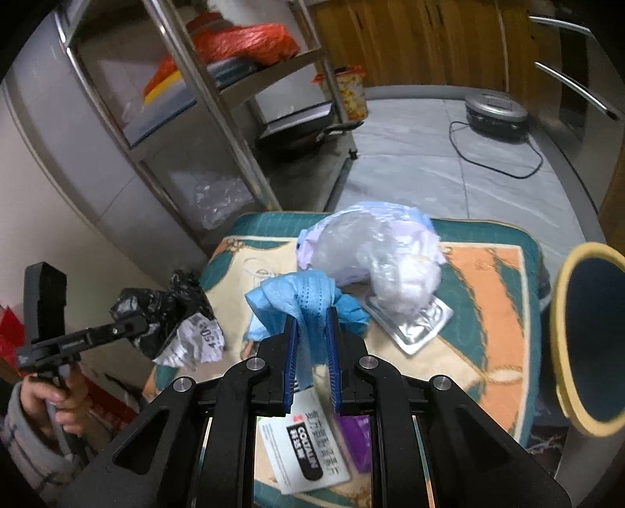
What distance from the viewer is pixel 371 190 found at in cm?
74.3

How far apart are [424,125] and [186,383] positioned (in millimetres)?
1234

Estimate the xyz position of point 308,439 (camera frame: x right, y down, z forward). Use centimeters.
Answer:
(-0.4, 17.1, 18.2)

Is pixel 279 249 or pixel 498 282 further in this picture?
pixel 279 249

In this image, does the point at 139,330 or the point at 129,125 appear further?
the point at 129,125

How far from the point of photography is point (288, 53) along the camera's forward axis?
1.221 feet

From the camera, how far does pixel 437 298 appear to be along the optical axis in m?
0.239

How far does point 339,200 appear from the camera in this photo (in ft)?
2.497

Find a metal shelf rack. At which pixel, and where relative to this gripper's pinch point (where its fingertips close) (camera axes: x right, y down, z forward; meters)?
(219, 97), offset (-0.140, -0.275, 0.148)

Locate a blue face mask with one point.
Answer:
(301, 301)

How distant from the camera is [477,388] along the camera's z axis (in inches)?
6.71

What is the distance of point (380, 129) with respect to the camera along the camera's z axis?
0.995m

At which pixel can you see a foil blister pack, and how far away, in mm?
(418, 328), 226 mm

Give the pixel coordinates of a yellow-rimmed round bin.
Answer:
(593, 335)

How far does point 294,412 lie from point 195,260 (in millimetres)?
622

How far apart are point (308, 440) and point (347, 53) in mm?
1677

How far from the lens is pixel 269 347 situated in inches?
3.49

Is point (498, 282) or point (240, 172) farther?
point (240, 172)

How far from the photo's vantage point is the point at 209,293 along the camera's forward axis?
0.365 meters

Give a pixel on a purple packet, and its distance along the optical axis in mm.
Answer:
(356,437), 168 mm

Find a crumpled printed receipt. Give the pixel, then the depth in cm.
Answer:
(195,344), 22.8 cm

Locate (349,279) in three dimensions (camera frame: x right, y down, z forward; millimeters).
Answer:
(37, 22, 251)

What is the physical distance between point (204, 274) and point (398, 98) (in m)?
1.505
